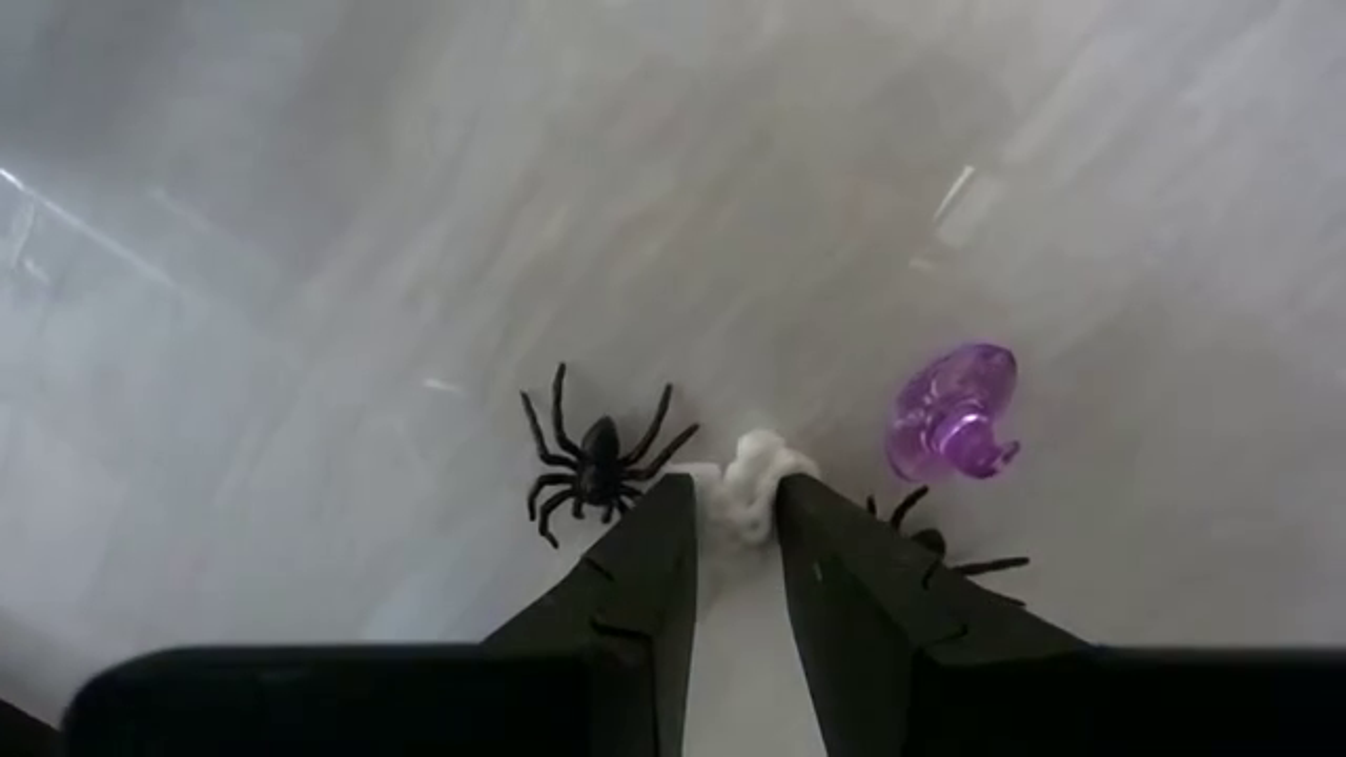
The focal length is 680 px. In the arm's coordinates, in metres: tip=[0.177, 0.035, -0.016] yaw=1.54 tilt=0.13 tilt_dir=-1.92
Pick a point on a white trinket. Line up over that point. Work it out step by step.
White trinket: pixel (751, 467)
Where the gripper would land: (742, 504)
Gap right in the image ≈ 0.002 m
Gap up in the image ≈ 0.008 m
Image right, in the arm's axes = (cos(yaw), sin(yaw)) = (cos(1.54), sin(1.54)) = (0.031, 1.000)
Image up, in the arm's axes = (-sin(yaw), cos(yaw)) = (-1.000, 0.031)
Move = gap right × image right + gap up × image up = 0.002 × (0.031, 1.000) + 0.008 × (-1.000, 0.031) = (-0.008, 0.002) m
New position = tip + move = (0.177, 0.035) + (-0.008, 0.002) = (0.169, 0.037) m
Length of the move = √((-0.008)² + 0.002²) = 0.008 m
Lined up before moving (within 0.02 m)? 0.008 < 0.02, so yes
